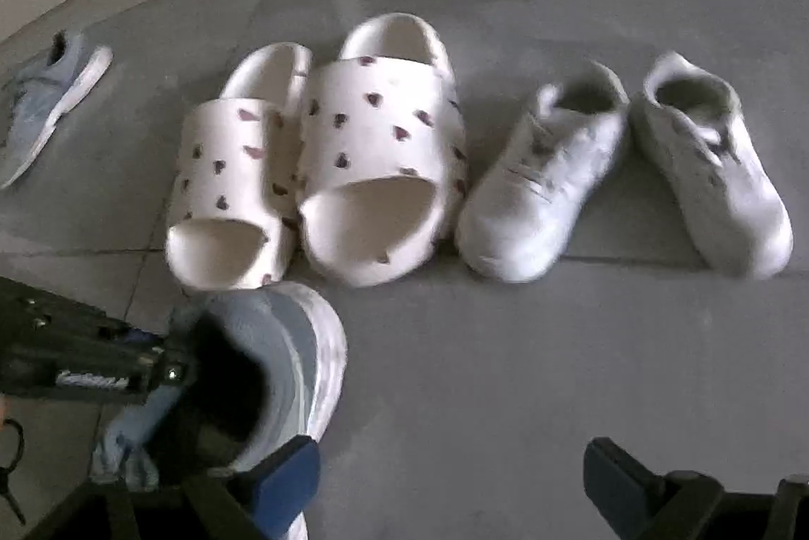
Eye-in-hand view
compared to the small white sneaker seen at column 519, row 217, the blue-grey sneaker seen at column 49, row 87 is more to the left in this shot.
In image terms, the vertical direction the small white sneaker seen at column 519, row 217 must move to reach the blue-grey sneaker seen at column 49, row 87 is up.
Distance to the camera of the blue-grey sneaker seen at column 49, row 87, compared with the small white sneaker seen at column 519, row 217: farther.
